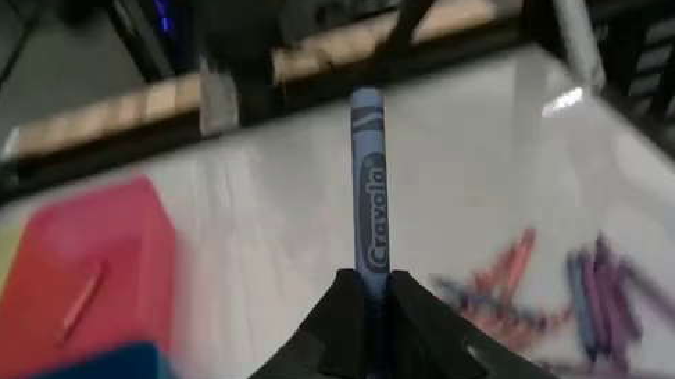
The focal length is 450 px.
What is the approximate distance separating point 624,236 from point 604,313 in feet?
0.279

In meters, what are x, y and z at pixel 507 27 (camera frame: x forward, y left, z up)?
(0.633, -0.234, 0.223)

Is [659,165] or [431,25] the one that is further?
[431,25]

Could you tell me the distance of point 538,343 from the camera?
328mm

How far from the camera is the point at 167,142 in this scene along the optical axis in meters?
0.589

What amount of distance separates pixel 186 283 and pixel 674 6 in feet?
2.253

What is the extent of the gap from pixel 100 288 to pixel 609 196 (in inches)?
19.69

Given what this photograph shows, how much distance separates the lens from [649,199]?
40.6 cm

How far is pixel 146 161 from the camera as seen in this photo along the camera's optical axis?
0.589m

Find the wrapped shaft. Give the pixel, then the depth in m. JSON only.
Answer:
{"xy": [368, 285], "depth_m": 0.095}

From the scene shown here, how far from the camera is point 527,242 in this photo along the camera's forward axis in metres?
0.392

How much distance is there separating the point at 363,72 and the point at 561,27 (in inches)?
9.48

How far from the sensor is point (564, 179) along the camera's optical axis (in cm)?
44.0

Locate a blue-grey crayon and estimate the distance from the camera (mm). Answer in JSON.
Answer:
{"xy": [365, 183], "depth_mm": 100}

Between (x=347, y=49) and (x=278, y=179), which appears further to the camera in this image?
(x=347, y=49)

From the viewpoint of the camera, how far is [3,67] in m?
2.748

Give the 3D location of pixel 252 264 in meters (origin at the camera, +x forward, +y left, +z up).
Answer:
(0.437, 0.084, -0.074)

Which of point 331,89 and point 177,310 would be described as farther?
point 331,89

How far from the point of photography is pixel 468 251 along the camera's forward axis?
1.311 ft
